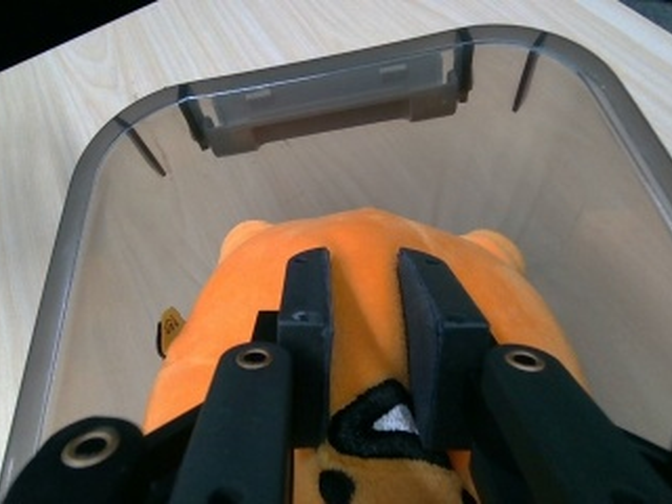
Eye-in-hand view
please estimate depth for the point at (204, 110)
About 154 mm.

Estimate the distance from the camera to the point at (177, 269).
About 268 mm.

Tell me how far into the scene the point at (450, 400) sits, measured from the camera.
About 75 mm.

